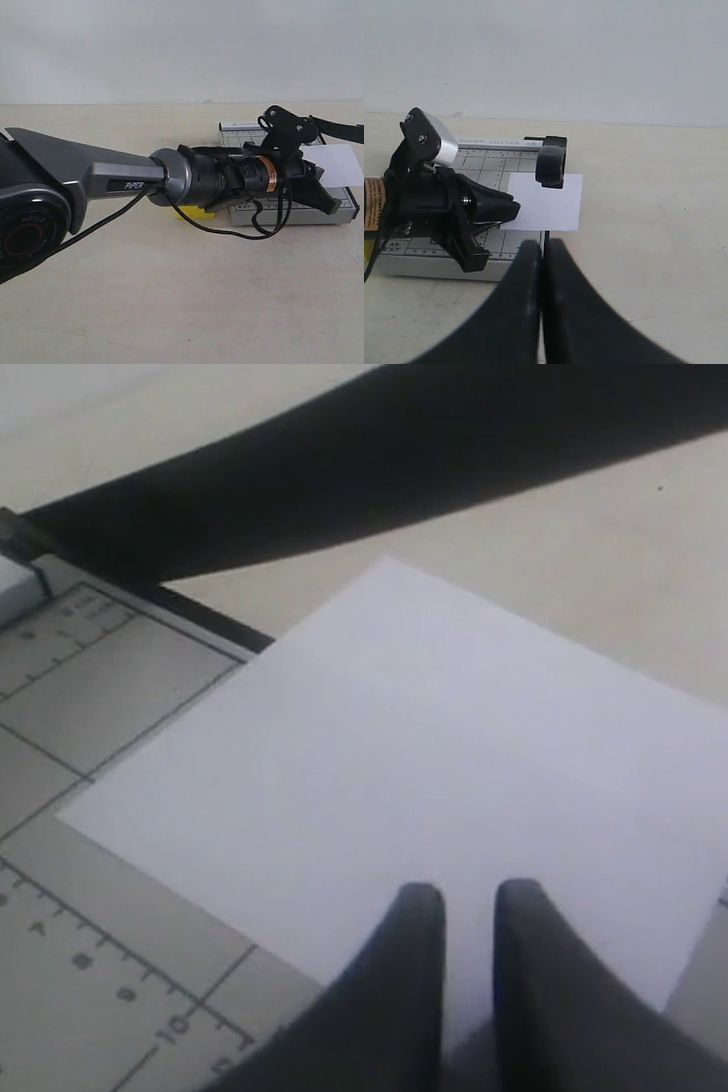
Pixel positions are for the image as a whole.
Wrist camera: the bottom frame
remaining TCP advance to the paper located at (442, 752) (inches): 3
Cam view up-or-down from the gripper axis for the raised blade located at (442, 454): up
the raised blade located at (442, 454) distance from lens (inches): 5
